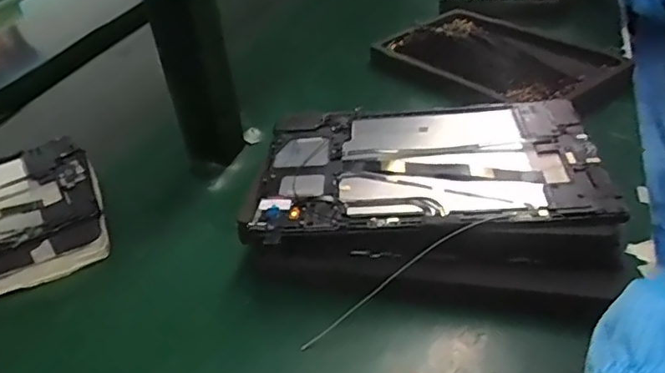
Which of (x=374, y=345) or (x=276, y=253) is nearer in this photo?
(x=374, y=345)

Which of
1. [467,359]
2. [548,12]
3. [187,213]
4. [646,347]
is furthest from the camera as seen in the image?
[548,12]

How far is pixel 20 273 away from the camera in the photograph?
431 mm

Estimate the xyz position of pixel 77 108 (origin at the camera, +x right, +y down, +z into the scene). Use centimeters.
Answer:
(-31.1, -9.4, 69.0)

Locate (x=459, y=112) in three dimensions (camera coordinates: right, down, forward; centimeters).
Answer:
(10.6, -6.2, 47.9)

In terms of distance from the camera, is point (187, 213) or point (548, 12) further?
point (548, 12)

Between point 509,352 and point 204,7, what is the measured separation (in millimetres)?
335

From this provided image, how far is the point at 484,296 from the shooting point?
36.7 centimetres

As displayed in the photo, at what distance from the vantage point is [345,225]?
373 mm

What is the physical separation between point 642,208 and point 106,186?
487 mm

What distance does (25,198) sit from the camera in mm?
494

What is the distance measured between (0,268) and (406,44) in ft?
1.61

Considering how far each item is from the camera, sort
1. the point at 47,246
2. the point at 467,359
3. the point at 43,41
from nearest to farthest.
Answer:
the point at 467,359, the point at 47,246, the point at 43,41

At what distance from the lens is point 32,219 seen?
0.47 meters

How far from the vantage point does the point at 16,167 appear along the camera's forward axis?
0.53m

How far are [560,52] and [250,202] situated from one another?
423 millimetres

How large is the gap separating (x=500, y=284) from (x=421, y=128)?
147 mm

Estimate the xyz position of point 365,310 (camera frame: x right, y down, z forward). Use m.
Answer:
(0.022, 0.082, 0.373)

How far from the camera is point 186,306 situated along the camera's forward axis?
0.40m

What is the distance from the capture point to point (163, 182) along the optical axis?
1.790ft

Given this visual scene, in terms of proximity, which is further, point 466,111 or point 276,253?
point 466,111

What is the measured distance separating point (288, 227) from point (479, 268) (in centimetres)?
13.0

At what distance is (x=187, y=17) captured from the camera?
43.6cm
